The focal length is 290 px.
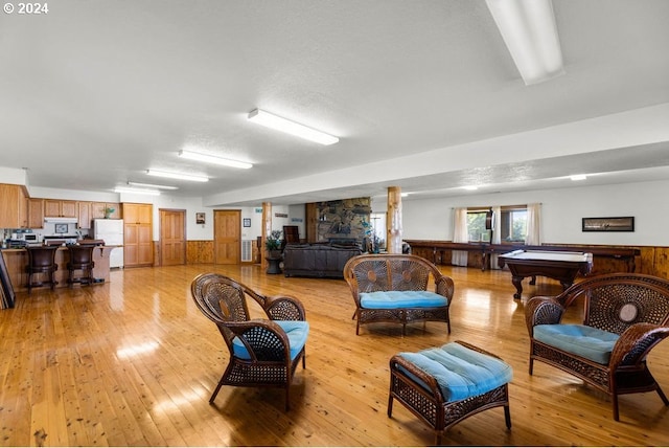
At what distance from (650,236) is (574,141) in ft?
20.9

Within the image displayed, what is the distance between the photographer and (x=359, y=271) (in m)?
3.78

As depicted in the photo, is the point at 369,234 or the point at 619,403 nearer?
the point at 619,403

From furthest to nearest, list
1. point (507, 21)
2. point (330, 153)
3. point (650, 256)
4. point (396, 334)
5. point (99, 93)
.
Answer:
point (650, 256) > point (330, 153) > point (396, 334) > point (99, 93) > point (507, 21)

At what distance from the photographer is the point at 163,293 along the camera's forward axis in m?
5.56

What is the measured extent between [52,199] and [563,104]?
459 inches

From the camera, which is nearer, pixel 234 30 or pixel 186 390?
pixel 234 30

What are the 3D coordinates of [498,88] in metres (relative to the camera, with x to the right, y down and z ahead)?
(1.42, -1.17, 2.47)

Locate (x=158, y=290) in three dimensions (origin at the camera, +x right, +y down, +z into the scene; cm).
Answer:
(-361, 136, 586)

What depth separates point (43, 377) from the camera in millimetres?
2436

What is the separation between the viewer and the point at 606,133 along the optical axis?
3.08 metres

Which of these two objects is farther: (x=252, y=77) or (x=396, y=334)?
(x=396, y=334)

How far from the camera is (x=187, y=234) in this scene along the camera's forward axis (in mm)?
10461

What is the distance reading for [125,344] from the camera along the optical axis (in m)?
3.11

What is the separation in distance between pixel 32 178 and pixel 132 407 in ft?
24.8

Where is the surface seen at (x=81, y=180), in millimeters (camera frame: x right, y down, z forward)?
(-6162, -1055, 6938)

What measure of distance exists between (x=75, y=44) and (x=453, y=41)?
2.43m

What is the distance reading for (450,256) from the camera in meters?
10.3

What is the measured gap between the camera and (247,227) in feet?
35.1

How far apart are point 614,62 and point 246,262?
1043 centimetres

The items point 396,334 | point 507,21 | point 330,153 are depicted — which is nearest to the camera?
point 507,21

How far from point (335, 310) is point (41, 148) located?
16.4 feet

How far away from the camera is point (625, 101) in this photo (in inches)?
107
